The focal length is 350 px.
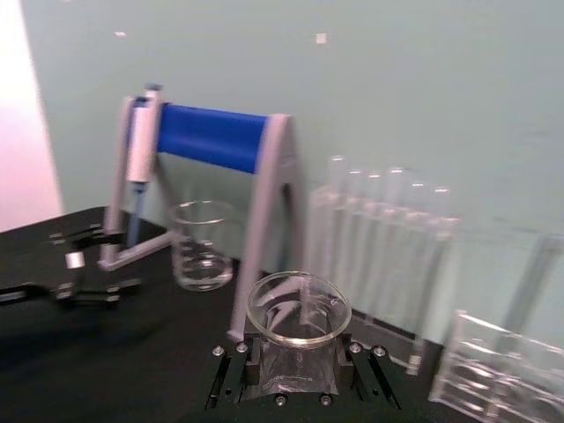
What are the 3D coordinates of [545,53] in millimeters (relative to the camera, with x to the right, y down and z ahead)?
(235, -140, 305)

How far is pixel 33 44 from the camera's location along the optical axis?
811 mm

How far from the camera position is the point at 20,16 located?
80.2 centimetres

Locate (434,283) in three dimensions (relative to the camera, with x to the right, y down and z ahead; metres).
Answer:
(0.182, 0.085, 0.409)

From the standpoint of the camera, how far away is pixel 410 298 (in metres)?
0.446

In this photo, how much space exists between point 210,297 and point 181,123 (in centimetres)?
24.9

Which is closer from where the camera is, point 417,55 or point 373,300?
point 417,55

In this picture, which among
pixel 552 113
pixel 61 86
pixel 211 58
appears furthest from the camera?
pixel 61 86

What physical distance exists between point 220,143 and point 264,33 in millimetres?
163

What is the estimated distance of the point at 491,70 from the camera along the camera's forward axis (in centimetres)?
33.1

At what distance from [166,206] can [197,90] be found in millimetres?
215

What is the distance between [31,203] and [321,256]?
2.891ft

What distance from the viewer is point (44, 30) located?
769 mm

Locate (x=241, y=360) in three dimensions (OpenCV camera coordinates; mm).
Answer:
(-15, 57, 132)

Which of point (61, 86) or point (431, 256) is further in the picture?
point (61, 86)

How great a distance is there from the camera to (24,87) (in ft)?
2.778

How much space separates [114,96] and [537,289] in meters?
0.758

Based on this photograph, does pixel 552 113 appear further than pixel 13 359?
No

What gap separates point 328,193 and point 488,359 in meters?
0.265

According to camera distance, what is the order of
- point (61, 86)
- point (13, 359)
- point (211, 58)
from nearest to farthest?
point (13, 359) → point (211, 58) → point (61, 86)

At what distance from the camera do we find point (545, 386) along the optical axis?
1.215 ft

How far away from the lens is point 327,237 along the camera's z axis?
0.437 metres

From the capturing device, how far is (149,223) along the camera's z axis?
73.0cm
